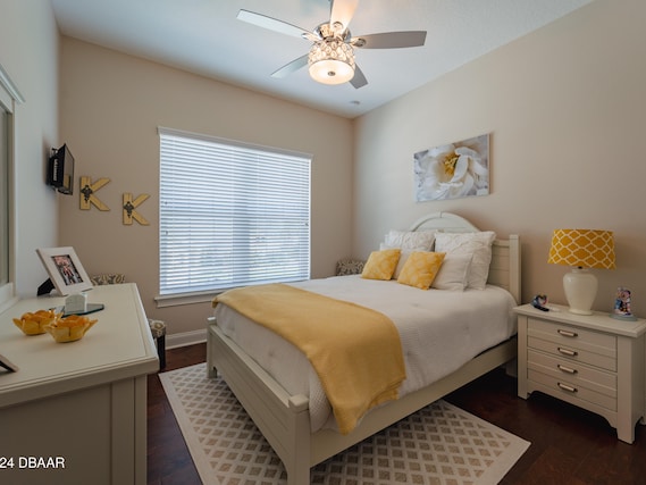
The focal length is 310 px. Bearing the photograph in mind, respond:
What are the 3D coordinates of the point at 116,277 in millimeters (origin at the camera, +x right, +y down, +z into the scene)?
(-1909, 326, 2925)

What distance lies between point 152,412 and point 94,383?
1559mm

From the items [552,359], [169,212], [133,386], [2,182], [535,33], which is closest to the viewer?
[133,386]

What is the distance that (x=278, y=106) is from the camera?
384 cm

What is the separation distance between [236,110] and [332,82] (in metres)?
1.86

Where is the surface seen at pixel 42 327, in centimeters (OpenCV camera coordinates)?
(-95, 29, 108)

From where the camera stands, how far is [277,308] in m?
1.85

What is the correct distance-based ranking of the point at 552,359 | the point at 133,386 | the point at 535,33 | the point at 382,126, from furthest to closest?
the point at 382,126 > the point at 535,33 > the point at 552,359 > the point at 133,386

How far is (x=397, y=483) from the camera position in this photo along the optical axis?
1.45 meters

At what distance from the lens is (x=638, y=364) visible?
1.75 m

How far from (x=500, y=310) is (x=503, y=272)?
19.6 inches

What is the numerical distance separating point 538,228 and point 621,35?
142 centimetres

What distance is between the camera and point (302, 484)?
1.29 metres

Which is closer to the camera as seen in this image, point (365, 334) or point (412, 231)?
point (365, 334)

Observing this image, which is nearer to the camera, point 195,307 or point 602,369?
point 602,369

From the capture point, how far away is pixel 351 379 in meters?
1.35

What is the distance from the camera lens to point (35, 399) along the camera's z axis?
744mm

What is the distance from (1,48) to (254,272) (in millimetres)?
2753

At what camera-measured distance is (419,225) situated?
11.1ft

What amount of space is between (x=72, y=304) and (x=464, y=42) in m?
3.36

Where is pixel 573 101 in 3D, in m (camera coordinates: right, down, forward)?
(1.94, -1.09, 2.27)

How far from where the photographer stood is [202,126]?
11.0 feet

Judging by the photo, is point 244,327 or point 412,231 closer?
point 244,327
